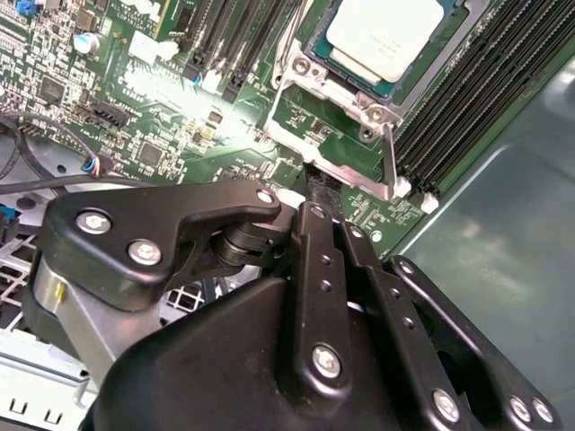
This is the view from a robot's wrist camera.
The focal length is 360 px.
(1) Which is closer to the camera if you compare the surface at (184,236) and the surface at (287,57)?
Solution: The surface at (184,236)
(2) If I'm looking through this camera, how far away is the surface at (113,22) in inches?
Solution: 6.7 inches
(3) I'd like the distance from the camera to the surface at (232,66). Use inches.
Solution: 6.9 inches
